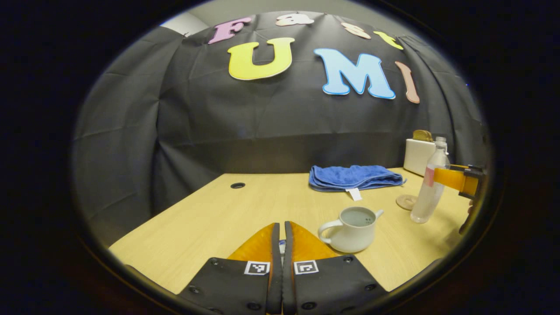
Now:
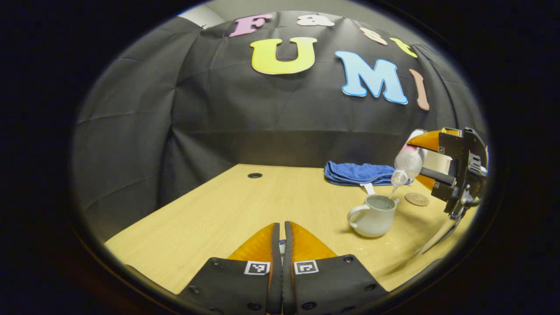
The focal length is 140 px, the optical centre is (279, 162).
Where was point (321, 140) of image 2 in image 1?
[304, 144]
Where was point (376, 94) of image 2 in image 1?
[360, 91]
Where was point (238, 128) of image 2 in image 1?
[219, 138]
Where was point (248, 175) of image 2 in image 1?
[231, 185]
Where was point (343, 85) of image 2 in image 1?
[324, 84]
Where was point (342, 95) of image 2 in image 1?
[323, 94]
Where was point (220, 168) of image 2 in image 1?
[207, 179]
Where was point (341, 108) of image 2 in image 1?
[323, 108]
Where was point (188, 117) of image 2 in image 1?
[172, 129]
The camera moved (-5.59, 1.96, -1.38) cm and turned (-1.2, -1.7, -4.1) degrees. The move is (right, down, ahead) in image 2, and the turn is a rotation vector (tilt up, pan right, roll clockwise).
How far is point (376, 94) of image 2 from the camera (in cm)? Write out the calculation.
Match in image 1: (360, 91)
Lens distortion: too large to triangulate
Depth by eye ≈ 49.0 cm
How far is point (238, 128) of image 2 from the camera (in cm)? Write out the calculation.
Match in image 1: (219, 138)
Lens distortion: too large to triangulate
Depth by eye ≈ 60.9 cm
